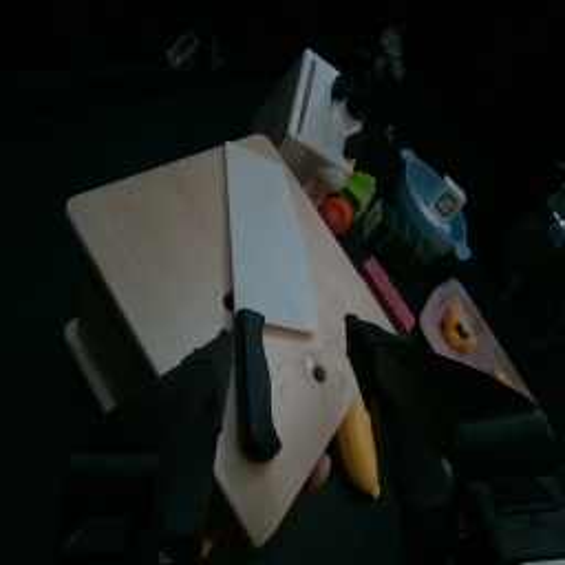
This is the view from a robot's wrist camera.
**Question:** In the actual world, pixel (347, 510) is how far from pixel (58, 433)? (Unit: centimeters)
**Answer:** 23.5 cm

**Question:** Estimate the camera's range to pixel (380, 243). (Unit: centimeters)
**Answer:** 46.9 cm

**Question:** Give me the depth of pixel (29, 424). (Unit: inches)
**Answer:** 9.1 in

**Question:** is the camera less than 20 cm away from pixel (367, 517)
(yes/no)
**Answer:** No

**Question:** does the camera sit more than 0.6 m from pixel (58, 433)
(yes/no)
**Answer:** No

